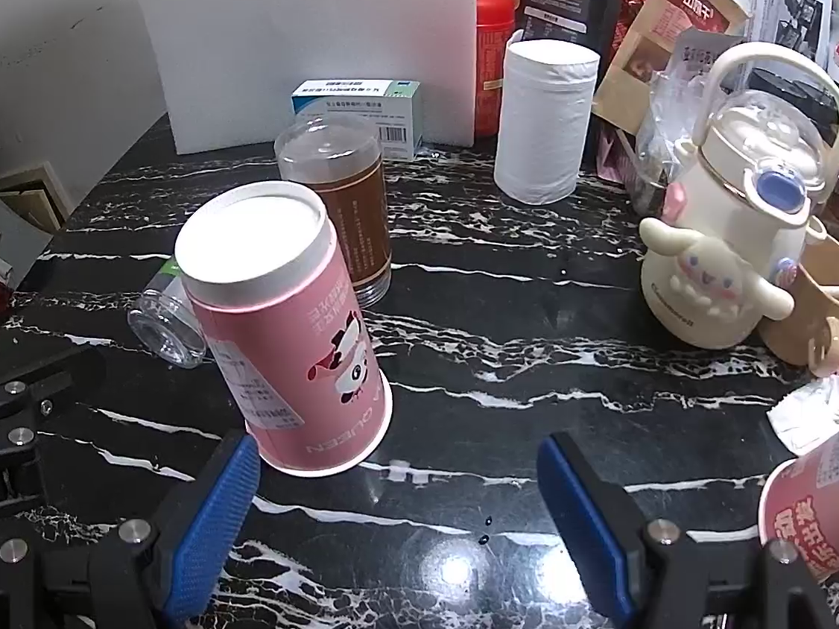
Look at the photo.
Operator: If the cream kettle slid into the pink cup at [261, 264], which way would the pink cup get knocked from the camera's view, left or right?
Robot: Left.
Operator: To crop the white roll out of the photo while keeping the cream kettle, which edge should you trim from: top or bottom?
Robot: Top.
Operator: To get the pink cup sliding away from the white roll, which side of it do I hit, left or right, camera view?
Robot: Right.
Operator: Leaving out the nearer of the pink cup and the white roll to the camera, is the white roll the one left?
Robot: Yes.
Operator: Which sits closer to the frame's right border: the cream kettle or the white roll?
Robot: The cream kettle.
